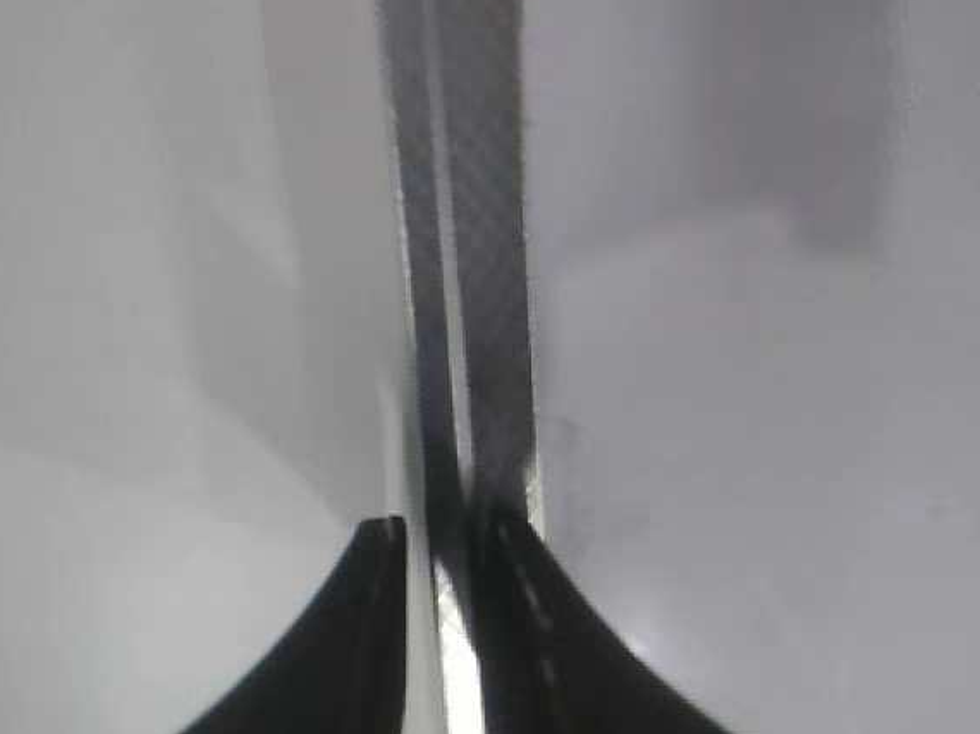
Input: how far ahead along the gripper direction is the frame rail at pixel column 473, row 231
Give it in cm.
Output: 1.8 cm.
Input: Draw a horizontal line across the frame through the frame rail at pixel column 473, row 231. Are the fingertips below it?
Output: Yes.
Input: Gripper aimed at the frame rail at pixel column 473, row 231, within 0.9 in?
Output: No.
